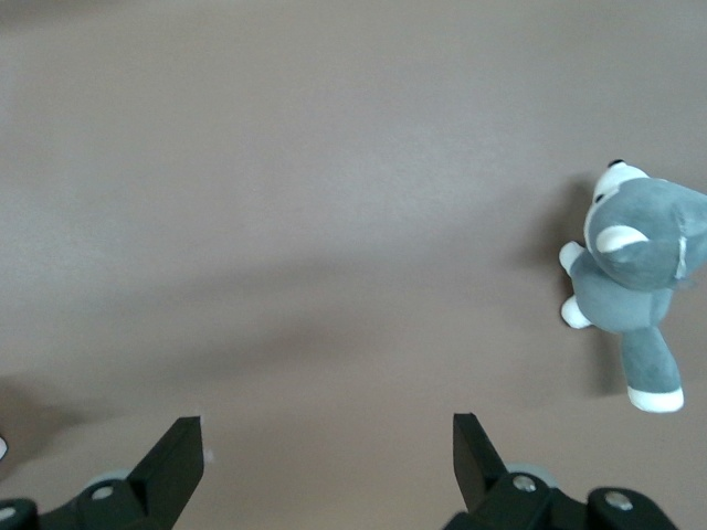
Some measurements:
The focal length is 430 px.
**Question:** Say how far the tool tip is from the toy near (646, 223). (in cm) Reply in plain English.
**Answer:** The Euclidean distance from the gripper fingertips to the toy near (646, 223) is 38.1 cm.

